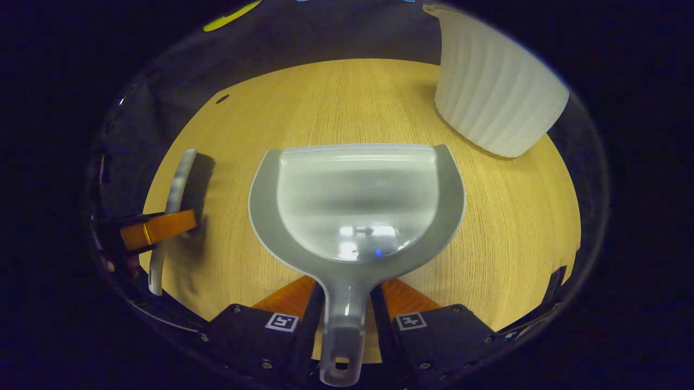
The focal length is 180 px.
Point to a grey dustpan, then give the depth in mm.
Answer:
(355, 206), 158 mm

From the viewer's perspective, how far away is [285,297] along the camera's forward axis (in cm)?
9.3

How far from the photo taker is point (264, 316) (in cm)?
6.5

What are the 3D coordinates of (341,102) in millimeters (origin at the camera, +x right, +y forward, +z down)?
(-10, 233, -173)

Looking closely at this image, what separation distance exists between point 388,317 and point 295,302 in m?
0.058

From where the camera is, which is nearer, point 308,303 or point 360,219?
point 308,303

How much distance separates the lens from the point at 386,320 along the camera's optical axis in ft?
0.233

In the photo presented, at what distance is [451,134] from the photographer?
0.643 feet

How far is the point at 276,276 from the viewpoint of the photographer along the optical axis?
0.477 feet

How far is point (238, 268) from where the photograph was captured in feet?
0.489

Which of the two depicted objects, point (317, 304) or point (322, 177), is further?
point (322, 177)

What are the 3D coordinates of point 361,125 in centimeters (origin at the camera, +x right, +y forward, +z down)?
(1.7, 20.9, -11.0)

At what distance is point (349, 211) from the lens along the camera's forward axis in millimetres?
157

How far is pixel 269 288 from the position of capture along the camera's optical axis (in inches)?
5.52

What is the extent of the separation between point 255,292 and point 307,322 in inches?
4.24

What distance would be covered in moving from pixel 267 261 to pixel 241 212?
7.3cm

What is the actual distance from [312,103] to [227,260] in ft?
0.918

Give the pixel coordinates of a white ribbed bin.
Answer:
(496, 98)
